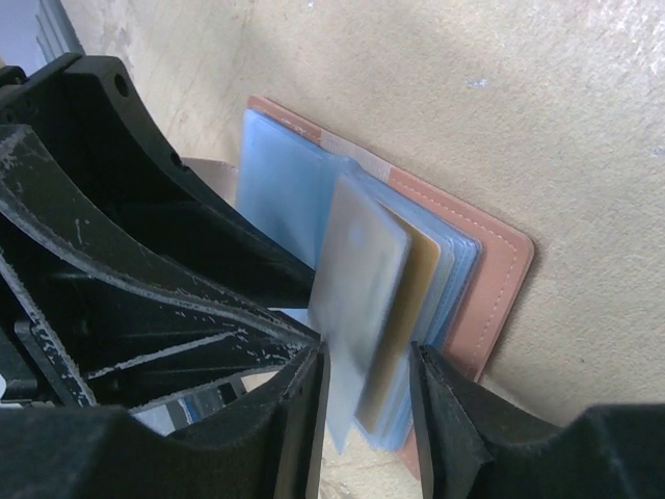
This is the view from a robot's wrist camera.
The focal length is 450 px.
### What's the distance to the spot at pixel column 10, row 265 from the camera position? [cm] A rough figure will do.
12 cm

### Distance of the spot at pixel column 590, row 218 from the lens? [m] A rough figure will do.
0.11 m

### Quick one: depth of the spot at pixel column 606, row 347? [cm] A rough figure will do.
11 cm

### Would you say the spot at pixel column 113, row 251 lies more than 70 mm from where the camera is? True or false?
True

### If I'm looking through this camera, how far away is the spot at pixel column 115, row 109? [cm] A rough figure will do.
16 cm

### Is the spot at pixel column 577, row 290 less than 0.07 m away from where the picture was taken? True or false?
False

